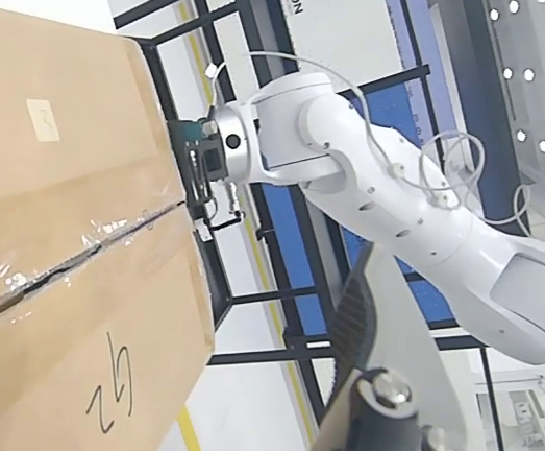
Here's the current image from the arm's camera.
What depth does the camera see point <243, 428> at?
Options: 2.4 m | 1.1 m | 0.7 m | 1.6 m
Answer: 2.4 m
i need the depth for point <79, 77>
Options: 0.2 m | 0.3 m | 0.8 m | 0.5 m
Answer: 0.3 m
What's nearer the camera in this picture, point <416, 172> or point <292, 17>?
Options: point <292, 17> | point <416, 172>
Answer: point <416, 172>
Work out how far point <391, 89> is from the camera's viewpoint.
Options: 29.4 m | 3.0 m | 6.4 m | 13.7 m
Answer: 3.0 m
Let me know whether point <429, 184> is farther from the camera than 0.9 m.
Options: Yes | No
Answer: No
